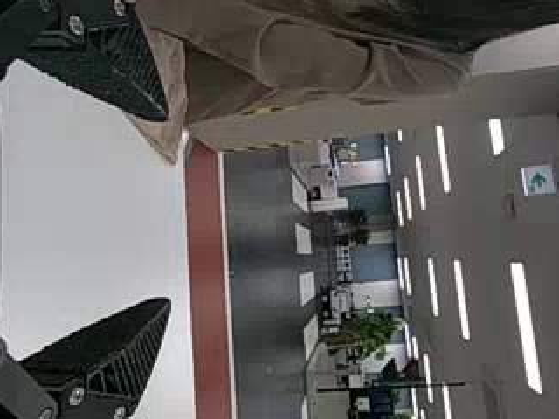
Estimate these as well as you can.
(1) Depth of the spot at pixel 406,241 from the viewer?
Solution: Roughly 8.62 m
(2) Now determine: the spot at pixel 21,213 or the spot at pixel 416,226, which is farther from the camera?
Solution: The spot at pixel 416,226
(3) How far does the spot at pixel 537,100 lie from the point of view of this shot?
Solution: Roughly 2.37 m
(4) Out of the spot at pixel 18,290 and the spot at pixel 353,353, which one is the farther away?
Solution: The spot at pixel 353,353
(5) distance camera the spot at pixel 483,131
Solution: Roughly 4.36 m
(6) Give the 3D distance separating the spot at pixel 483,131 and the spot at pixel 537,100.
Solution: Roughly 2.12 m
